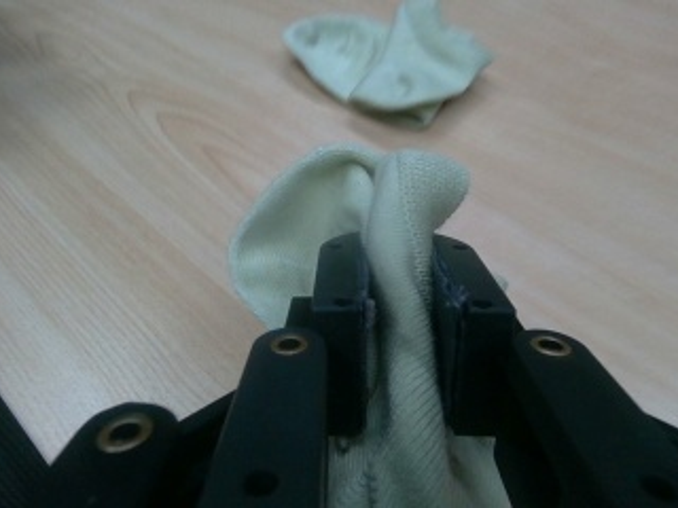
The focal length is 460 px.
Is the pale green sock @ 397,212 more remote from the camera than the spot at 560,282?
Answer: No.
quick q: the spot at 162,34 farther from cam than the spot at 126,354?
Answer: Yes.
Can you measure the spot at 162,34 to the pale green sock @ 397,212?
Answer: About 26.2 cm.
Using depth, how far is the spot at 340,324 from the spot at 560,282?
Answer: About 13.6 cm.
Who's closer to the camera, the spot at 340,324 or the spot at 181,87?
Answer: The spot at 340,324.
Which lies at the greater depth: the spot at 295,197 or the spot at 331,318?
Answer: The spot at 295,197.
